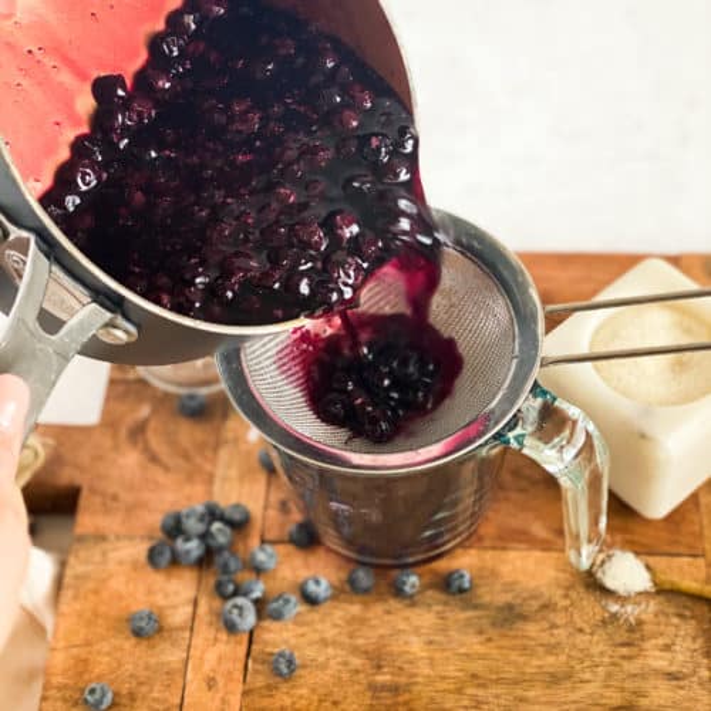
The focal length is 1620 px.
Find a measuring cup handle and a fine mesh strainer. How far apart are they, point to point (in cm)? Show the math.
Measuring cup handle: pixel (568, 465), depth: about 64.8 cm
Fine mesh strainer: pixel (458, 314), depth: about 69.1 cm
Difference across the image: about 7.4 cm
Depth difference = 69.1 - 64.8 = 4.3 cm
Distance = sqrt(difference across the image^2 + depth difference^2) = sqrt(7.4^2 + 4.3^2) = 8.6 cm
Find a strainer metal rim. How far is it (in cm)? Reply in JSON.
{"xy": [468, 431], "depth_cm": 63.5}
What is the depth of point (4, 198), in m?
0.525
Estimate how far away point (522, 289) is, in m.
0.670
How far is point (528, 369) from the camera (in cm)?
64.3
